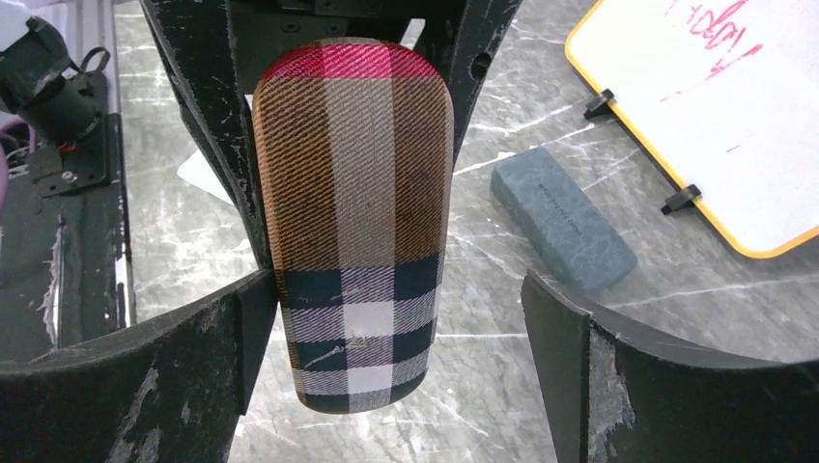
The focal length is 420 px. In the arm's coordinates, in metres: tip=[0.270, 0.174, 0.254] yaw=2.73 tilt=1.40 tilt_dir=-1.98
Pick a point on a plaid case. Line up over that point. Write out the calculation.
Plaid case: pixel (353, 130)
Going straight down, the gripper lands at: (400, 282)
Error right in the image ≈ -0.012 m
Error up in the image ≈ 0.024 m
Image right, in the arm's axes = (cos(yaw), sin(yaw)) = (cos(2.73), sin(2.73)) = (-0.916, 0.400)
Image up, in the arm's axes = (-sin(yaw), cos(yaw)) = (-0.400, -0.916)
Move = error right × image right + error up × image up = -0.012 × (-0.916, 0.400) + 0.024 × (-0.400, -0.916) = (0.001, -0.027) m
New position = tip + move = (0.270, 0.174) + (0.001, -0.027) = (0.271, 0.147) m
Length of the move = √(0.001² + (-0.027)²) = 0.027 m
Already lined up (within 0.02 m)? 0.027 ≥ 0.02, so no
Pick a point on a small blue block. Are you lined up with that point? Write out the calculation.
Small blue block: pixel (584, 251)
Going straight down, the gripper lands at: (400, 282)
Error right in the image ≈ 0.163 m
Error up in the image ≈ 0.122 m
Image right, in the arm's axes = (cos(yaw), sin(yaw)) = (cos(2.73), sin(2.73)) = (-0.916, 0.400)
Image up, in the arm's axes = (-sin(yaw), cos(yaw)) = (-0.400, -0.916)
Move = error right × image right + error up × image up = 0.163 × (-0.916, 0.400) + 0.122 × (-0.400, -0.916) = (-0.198, -0.047) m
New position = tip + move = (0.270, 0.174) + (-0.198, -0.047) = (0.072, 0.127) m
Length of the move = √((-0.198)² + (-0.047)²) = 0.204 m
Lined up (within 0.02 m)? 0.204 ≥ 0.02, so no
